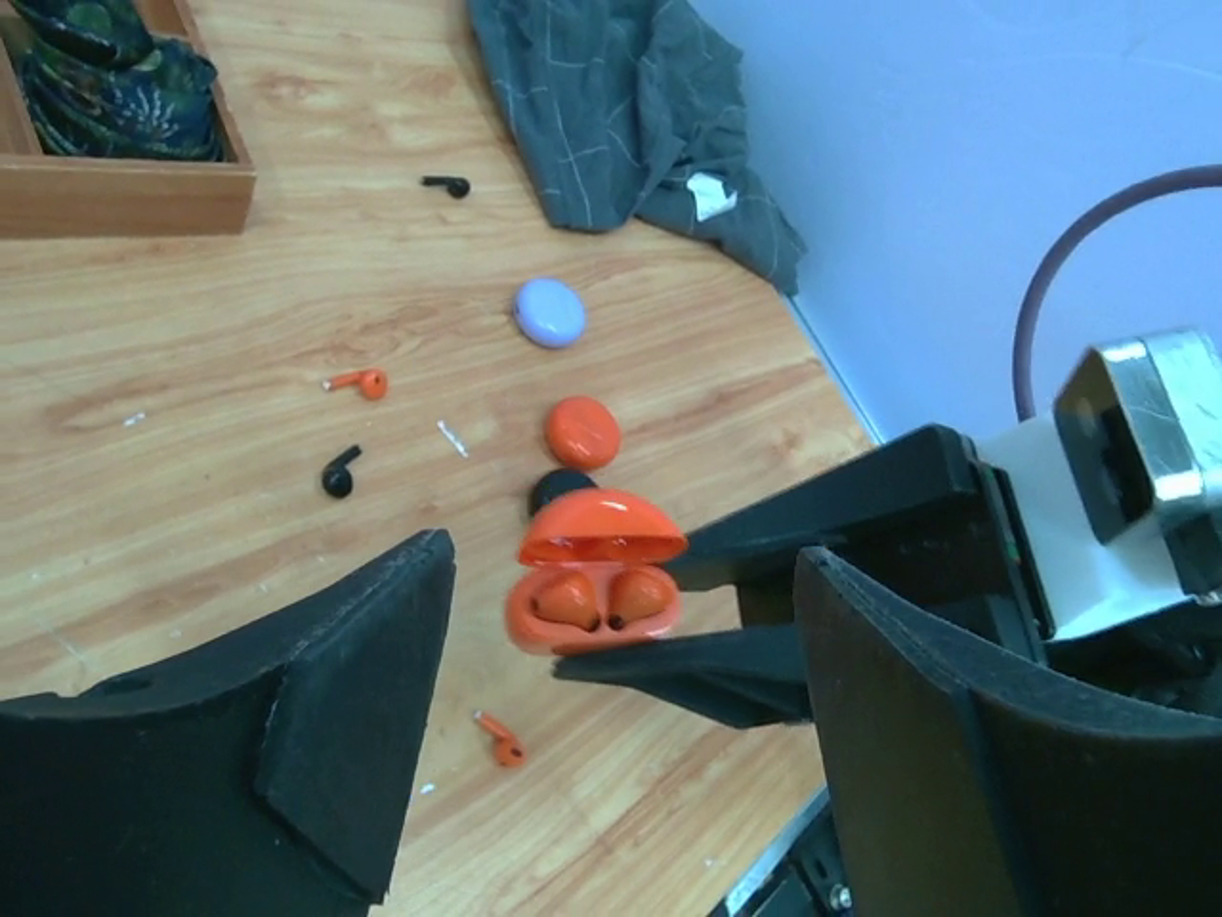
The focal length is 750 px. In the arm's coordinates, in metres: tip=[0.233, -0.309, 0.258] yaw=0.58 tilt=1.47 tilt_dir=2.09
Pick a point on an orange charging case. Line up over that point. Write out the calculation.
Orange charging case: at (600, 533)
Going straight down, the gripper lands at: (327, 763)
Offset right in the image ≈ 0.014 m
Offset up in the image ≈ 0.025 m
Image right, in the arm's axes = (cos(yaw), sin(yaw)) = (cos(0.58), sin(0.58)) = (0.836, 0.548)
Image up, in the arm's axes = (-sin(yaw), cos(yaw)) = (-0.548, 0.836)
Move = offset right · image right + offset up · image up = 0.014 · (0.836, 0.548) + 0.025 · (-0.548, 0.836) = (-0.002, 0.029) m
New position = tip + move = (0.233, -0.309) + (-0.002, 0.029) = (0.231, -0.280) m
Distance to move = √((-0.002)² + 0.029²) = 0.029 m
Already lined up (within 0.02 m)? 0.029 ≥ 0.02, so no
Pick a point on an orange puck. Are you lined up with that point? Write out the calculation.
Orange puck: at (583, 430)
Going straight down, the gripper lands at: (327, 763)
Offset right in the image ≈ 0.101 m
Offset up in the image ≈ 0.205 m
Image right, in the arm's axes = (cos(yaw), sin(yaw)) = (cos(0.58), sin(0.58)) = (0.836, 0.548)
Image up, in the arm's axes = (-sin(yaw), cos(yaw)) = (-0.548, 0.836)
Move = offset right · image right + offset up · image up = 0.101 · (0.836, 0.548) + 0.205 · (-0.548, 0.836) = (-0.028, 0.227) m
New position = tip + move = (0.233, -0.309) + (-0.028, 0.227) = (0.205, -0.082) m
Distance to move = √((-0.028)² + 0.227²) = 0.229 m
Lined up (within 0.02 m)? 0.229 ≥ 0.02, so no
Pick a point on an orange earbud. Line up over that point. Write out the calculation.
Orange earbud: at (506, 749)
Going straight down, the gripper lands at: (327, 763)
Offset right in the image ≈ 0.080 m
Offset up in the image ≈ 0.016 m
Image right, in the arm's axes = (cos(yaw), sin(yaw)) = (cos(0.58), sin(0.58)) = (0.836, 0.548)
Image up, in the arm's axes = (-sin(yaw), cos(yaw)) = (-0.548, 0.836)
Move = offset right · image right + offset up · image up = 0.080 · (0.836, 0.548) + 0.016 · (-0.548, 0.836) = (0.058, 0.057) m
New position = tip + move = (0.233, -0.309) + (0.058, 0.057) = (0.291, -0.252) m
Distance to move = √(0.058² + 0.057²) = 0.081 m
Already lined up (within 0.02 m)? 0.081 ≥ 0.02, so no
